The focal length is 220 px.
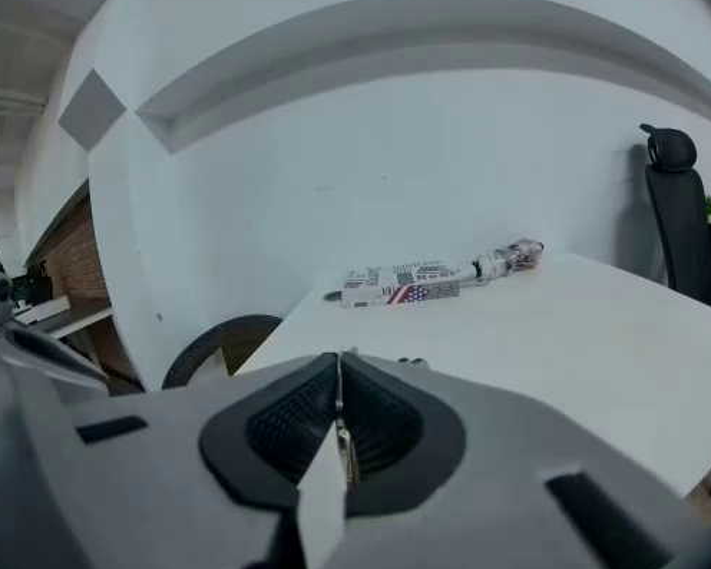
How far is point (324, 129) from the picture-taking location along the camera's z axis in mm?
508

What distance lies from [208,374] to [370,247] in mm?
755

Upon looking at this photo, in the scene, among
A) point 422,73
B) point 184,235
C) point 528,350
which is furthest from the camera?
point 184,235

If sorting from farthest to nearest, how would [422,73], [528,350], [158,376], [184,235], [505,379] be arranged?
[184,235] → [158,376] → [422,73] → [528,350] → [505,379]

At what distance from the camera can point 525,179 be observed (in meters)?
0.484

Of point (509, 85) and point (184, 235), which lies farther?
point (184, 235)

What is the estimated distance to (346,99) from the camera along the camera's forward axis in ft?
1.544

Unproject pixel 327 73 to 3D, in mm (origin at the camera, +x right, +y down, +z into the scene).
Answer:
(-70, -603, 445)

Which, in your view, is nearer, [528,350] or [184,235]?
[528,350]

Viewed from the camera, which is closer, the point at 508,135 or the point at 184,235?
the point at 508,135

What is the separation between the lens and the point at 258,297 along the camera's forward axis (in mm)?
708

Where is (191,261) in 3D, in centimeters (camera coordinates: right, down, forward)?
(-63.6, -7.1, 70.5)

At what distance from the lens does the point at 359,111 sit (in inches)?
18.90

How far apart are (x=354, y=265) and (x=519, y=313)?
16.71 inches

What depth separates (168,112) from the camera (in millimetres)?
470

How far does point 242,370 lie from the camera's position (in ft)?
1.027

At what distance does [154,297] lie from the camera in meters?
0.557

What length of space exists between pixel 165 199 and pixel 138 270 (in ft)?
0.926

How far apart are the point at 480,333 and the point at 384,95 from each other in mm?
615

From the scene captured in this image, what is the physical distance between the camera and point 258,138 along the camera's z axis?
1.743 ft

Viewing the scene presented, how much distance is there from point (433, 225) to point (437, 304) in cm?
24.1

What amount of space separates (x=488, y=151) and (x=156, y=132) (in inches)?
44.62

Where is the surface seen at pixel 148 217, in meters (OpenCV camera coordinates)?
(-0.701, -0.203, 0.522)
